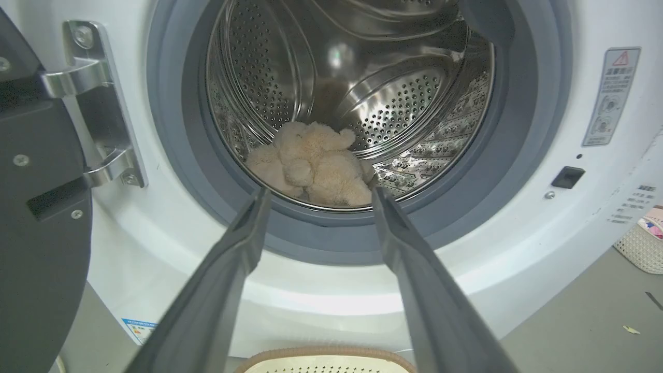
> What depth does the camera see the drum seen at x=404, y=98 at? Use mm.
569 mm or so.
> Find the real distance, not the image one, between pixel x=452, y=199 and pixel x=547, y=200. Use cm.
8.8 cm or so.
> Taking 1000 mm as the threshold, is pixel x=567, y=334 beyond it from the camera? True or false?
false
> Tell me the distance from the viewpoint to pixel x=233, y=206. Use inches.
It's about 10.5 in away.
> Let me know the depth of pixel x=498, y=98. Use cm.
That's 23.0 cm.
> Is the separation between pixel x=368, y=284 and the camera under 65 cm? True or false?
true
